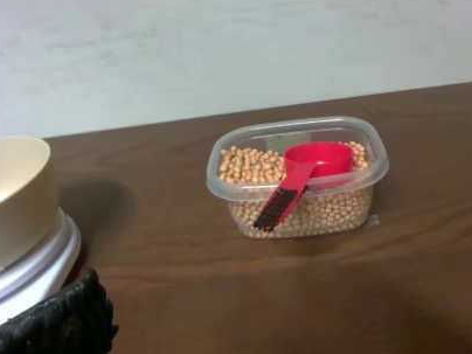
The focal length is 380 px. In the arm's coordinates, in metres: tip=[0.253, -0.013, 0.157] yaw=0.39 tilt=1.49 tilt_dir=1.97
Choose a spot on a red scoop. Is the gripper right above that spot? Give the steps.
Red scoop: at (314, 153)
Where the gripper would land: below the image
Error right in the image: about 0.019 m
Error up in the image: about 0.267 m
Image right, in the arm's axes = (cos(yaw), sin(yaw)) = (cos(0.39), sin(0.39)) = (0.925, 0.380)
Image up, in the arm's axes = (-sin(yaw), cos(yaw)) = (-0.380, 0.925)
Move = error right * image right + error up * image up = 0.019 * (0.925, 0.380) + 0.267 * (-0.380, 0.925) = (-0.084, 0.254) m
New position = tip + move = (0.253, -0.013) + (-0.084, 0.254) = (0.169, 0.241) m
Distance to move = sqrt((-0.084)^2 + 0.254^2) = 0.268 m
Lined up (within 0.02 m)? 0.268 >= 0.02, so no
